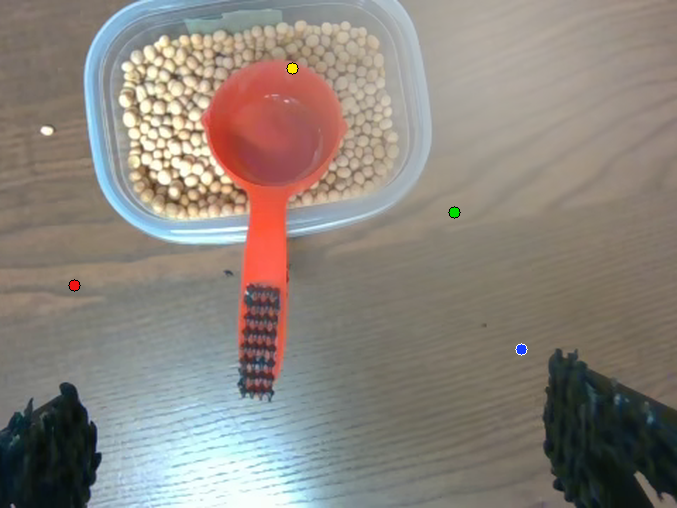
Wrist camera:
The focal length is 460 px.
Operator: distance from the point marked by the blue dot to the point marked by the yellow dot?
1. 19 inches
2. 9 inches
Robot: 2
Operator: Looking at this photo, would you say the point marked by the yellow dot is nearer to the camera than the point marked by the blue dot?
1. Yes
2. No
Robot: 1
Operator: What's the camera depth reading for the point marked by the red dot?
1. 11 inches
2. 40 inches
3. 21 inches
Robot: 1
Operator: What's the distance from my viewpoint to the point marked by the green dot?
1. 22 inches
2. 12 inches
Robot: 2
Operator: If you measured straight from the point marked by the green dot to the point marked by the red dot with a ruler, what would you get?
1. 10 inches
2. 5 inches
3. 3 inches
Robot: 1
